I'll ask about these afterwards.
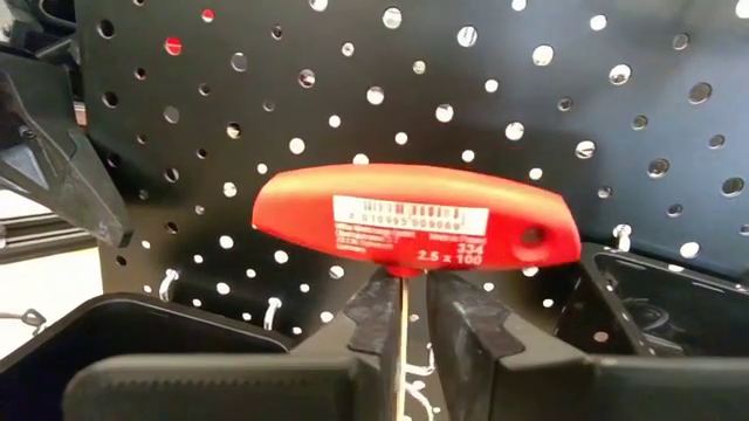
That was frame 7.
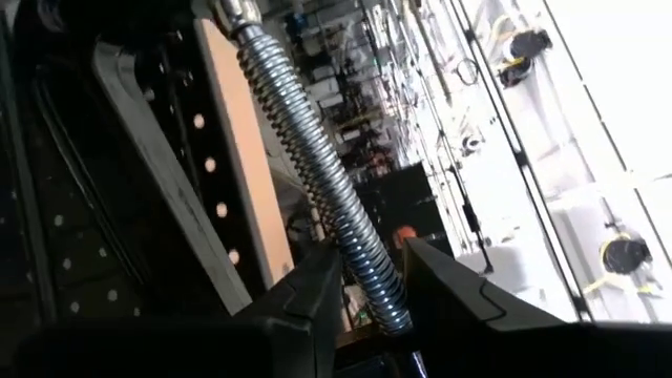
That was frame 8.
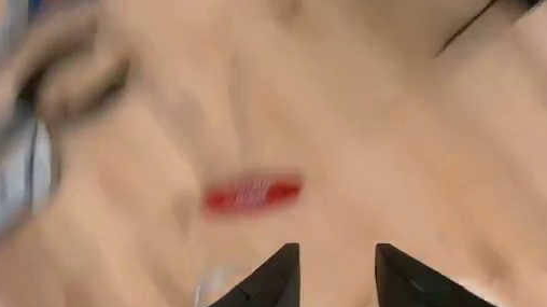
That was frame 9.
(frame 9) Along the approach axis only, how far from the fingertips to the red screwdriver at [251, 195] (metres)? 0.145
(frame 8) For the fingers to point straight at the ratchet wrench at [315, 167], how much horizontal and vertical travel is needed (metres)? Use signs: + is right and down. (-0.016, -0.029)
